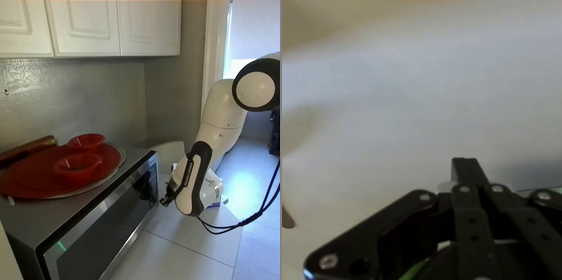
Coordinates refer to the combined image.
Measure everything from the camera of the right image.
Along the viewing direction, how far away is the white counter at <382, 128>?
Answer: 18.7cm
Which is closer to the camera if you compare pixel <307, 167> and pixel <528, 58>?
Answer: pixel <528, 58>
Tell me which of pixel <546, 45> and pixel <544, 128> sits nearer to the lens.
Answer: pixel <546, 45>
From this vantage point, how far off is pixel <504, 56>?
Answer: 14.2cm
Pixel <486, 91> — depth?
Answer: 15.9cm
Is pixel <298, 228> in excess of 60cm from the lens? Return a boolean.
Answer: false
